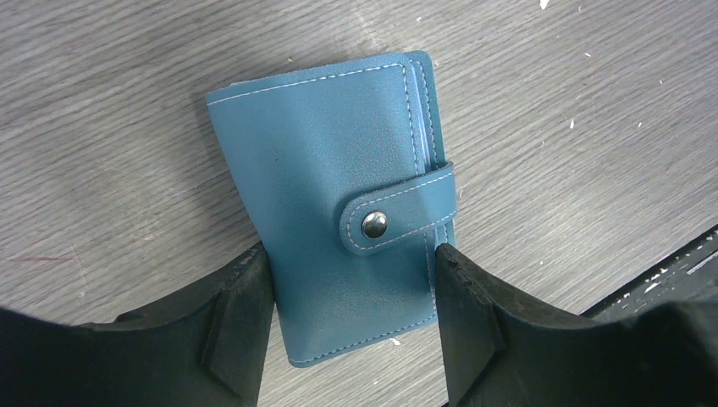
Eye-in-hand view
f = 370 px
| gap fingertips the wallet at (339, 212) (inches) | 1.2 |
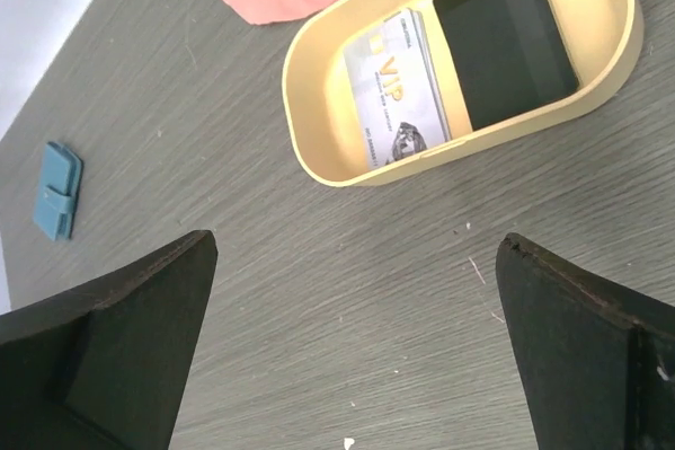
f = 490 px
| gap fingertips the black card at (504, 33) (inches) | 6.2 |
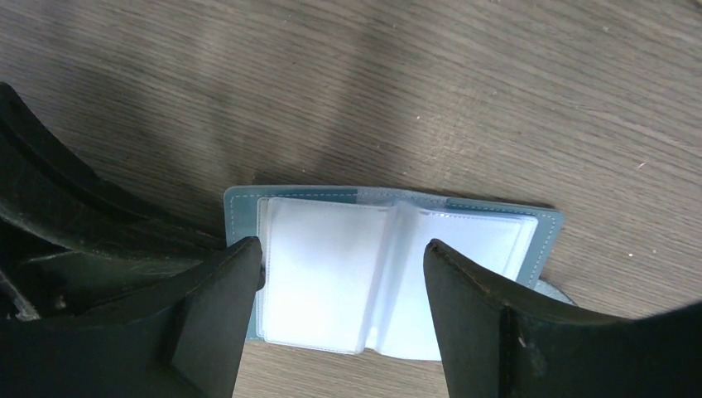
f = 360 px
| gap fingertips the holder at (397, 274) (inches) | 1.7 |
